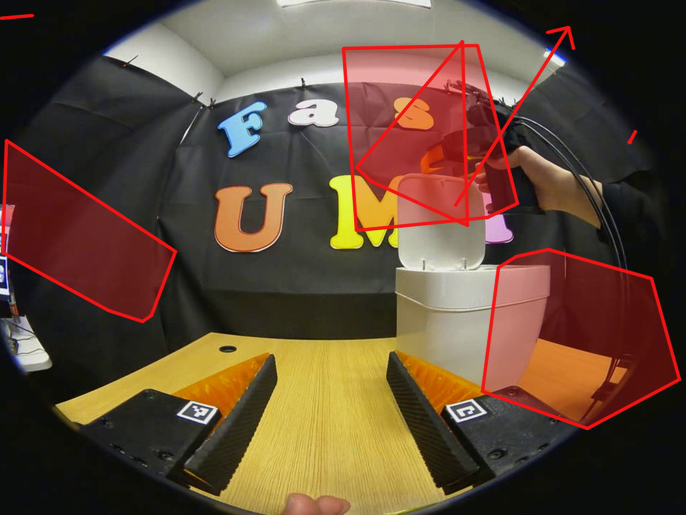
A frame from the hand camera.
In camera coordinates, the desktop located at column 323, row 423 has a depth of 25.8 cm.
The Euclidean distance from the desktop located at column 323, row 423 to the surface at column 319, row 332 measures 41.2 cm.
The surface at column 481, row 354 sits 19.2 cm from the camera.
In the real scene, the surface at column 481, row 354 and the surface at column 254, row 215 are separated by 72.7 cm, point to point.
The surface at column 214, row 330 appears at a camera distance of 66.1 cm.
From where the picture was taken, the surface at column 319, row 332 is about 66.7 cm away.
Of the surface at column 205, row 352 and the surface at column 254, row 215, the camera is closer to the surface at column 205, row 352.
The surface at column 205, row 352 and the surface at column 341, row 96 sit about 116.1 cm from each other.
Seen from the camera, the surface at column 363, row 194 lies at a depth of 71.7 cm.
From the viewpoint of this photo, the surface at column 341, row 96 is 75.1 cm away.
